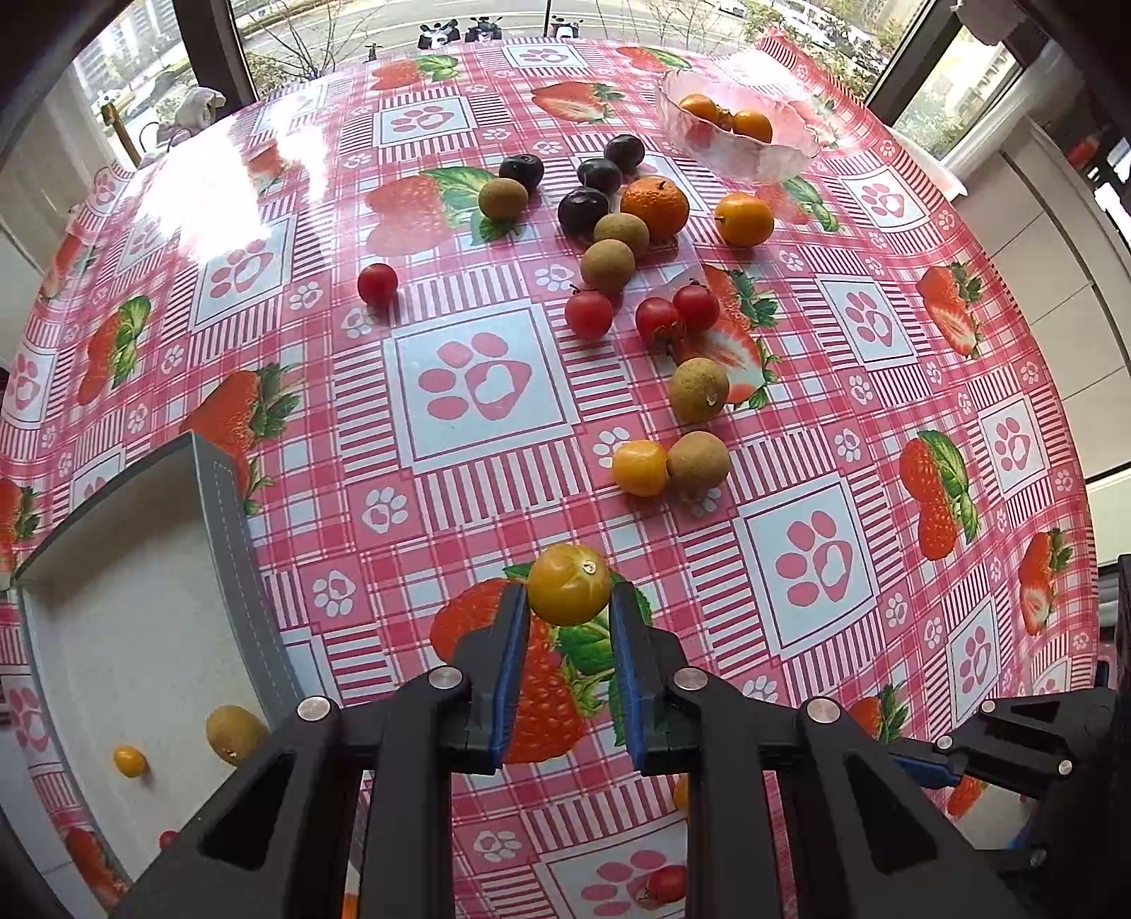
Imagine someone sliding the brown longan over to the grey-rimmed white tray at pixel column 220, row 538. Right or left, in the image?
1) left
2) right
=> 1
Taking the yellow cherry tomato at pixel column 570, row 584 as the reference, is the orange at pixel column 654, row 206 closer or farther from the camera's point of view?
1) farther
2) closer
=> 1
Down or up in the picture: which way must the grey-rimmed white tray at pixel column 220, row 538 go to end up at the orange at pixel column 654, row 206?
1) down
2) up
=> 2
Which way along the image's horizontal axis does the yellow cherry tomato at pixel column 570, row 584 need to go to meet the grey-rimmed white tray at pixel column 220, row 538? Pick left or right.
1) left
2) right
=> 1
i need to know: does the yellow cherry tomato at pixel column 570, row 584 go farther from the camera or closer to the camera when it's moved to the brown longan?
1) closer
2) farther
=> 2
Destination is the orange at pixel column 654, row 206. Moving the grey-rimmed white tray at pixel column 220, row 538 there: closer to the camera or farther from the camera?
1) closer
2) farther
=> 2
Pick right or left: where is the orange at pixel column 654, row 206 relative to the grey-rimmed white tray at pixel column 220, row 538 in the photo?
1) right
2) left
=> 1
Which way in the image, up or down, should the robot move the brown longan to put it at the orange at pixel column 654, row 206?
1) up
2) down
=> 1
